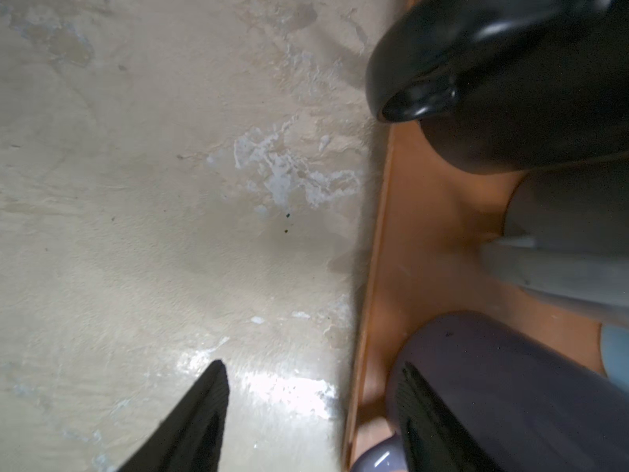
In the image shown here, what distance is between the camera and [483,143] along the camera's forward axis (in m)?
0.112

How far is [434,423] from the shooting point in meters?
0.066

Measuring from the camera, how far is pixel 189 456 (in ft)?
0.221

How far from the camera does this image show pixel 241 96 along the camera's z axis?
0.131 m

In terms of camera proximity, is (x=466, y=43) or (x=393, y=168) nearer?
(x=466, y=43)

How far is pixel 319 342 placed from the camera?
0.144 metres

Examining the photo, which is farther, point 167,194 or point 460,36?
point 167,194

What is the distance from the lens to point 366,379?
0.487 feet

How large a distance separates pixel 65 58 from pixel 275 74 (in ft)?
0.315

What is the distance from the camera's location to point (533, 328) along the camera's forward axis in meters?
0.154

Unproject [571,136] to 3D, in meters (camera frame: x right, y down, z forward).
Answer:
(0.088, -0.032, 0.088)

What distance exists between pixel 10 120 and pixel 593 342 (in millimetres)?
329

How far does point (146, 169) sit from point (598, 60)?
168mm

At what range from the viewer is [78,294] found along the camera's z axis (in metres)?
0.130

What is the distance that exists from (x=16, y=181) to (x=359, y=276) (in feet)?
0.552

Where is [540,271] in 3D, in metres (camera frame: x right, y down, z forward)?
(0.079, 0.011, 0.091)

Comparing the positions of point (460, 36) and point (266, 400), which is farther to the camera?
point (266, 400)

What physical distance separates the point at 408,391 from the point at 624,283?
6.7 cm

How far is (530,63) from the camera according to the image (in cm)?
7.8

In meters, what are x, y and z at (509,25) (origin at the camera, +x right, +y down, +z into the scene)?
(0.047, -0.048, 0.062)

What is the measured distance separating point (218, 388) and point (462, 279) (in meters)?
0.133
